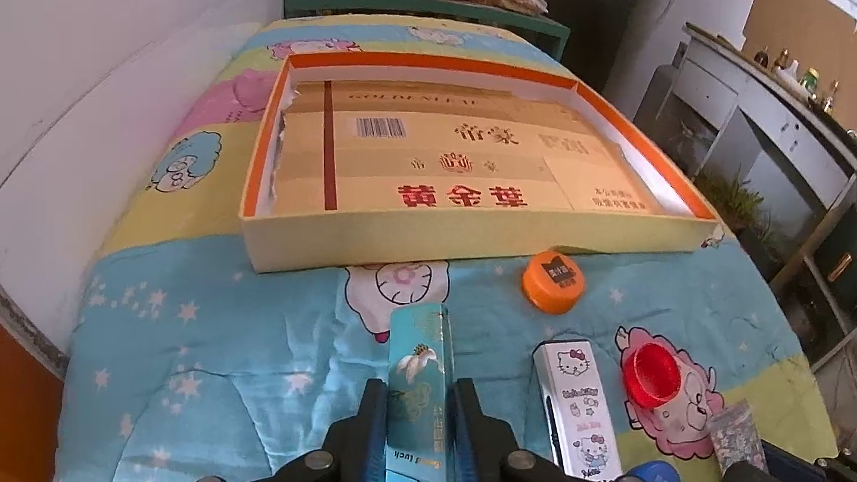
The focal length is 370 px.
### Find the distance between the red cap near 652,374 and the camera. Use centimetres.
14.6cm

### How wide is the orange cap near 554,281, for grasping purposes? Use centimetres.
2.9cm

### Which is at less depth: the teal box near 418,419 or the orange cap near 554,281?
The teal box

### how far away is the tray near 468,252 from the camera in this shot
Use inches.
6.7in

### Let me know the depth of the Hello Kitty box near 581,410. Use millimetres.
127mm

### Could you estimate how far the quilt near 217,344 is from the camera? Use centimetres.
13.1cm

